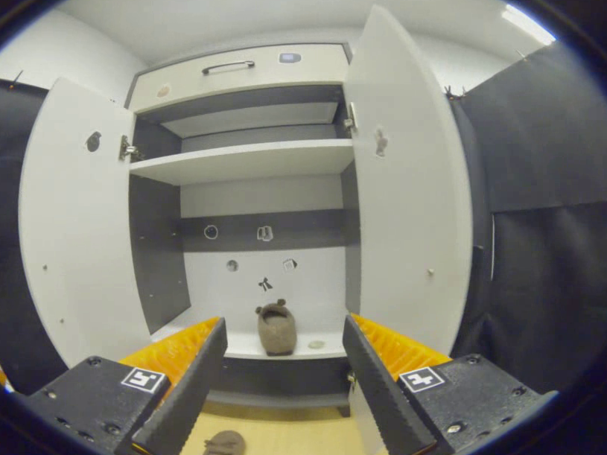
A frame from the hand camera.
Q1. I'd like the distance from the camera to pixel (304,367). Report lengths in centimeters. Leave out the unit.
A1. 60.6

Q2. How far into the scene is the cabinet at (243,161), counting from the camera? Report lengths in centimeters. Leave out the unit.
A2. 44.5

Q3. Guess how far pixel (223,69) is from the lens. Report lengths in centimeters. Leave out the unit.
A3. 37.7

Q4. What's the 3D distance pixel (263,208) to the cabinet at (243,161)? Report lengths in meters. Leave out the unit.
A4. 0.235

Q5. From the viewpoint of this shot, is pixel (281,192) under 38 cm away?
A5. no

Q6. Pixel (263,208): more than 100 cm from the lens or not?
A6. no

